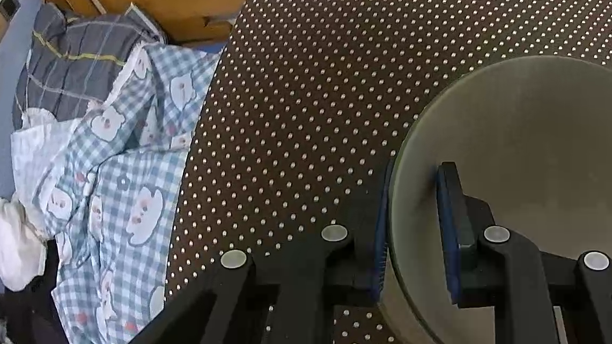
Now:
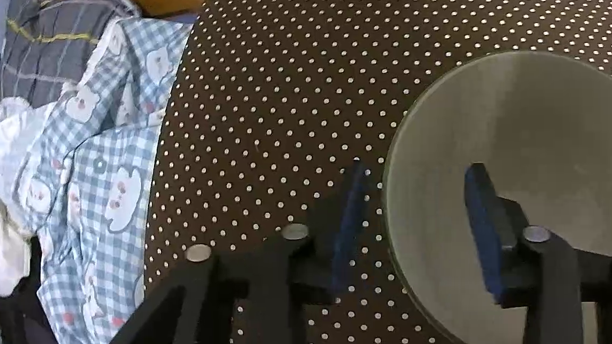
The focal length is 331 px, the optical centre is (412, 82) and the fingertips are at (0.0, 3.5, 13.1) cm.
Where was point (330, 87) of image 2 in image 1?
[349, 110]
